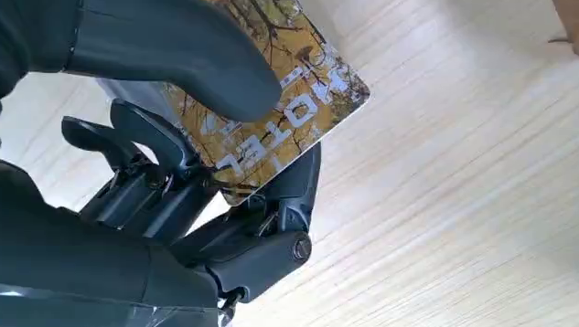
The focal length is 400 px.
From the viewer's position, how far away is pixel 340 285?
0.829 ft

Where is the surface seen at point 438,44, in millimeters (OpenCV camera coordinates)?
(70, -56, 188)

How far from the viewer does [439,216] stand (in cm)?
23.3

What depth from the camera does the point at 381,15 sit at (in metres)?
0.181

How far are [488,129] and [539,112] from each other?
25 millimetres

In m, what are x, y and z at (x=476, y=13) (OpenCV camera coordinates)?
(0.085, -0.069, 0.183)

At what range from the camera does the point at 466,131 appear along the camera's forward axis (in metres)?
0.209

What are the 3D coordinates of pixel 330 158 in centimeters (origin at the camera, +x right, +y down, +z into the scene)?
(2.2, -0.3, 21.4)

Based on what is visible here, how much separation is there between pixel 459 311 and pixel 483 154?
0.374 feet

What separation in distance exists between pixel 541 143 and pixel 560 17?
64 mm

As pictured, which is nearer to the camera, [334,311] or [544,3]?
[544,3]

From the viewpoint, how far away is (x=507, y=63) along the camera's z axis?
19.4 centimetres

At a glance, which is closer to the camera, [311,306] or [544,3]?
[544,3]

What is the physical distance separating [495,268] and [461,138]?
95 millimetres

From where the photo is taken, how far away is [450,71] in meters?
0.195

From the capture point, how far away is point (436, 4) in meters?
0.180

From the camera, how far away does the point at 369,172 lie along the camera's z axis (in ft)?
0.718

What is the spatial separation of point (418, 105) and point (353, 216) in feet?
0.238

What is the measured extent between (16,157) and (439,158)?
0.761 feet

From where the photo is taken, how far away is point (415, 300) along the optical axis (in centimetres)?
26.0
